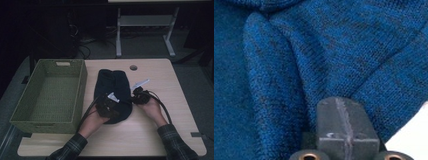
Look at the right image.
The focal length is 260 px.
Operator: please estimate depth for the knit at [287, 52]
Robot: approximately 0.107 m
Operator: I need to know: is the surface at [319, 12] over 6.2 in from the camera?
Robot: no
